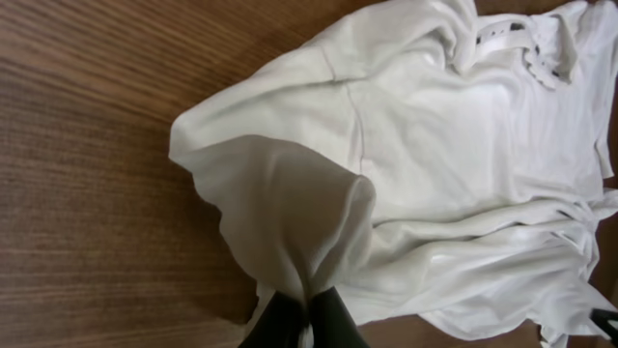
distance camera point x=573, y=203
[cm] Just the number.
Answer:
37.9
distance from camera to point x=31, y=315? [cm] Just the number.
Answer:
11.1
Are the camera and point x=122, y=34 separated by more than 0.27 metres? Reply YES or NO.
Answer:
NO
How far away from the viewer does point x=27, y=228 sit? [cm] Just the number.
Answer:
10.6
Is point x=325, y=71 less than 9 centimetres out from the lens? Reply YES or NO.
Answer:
NO
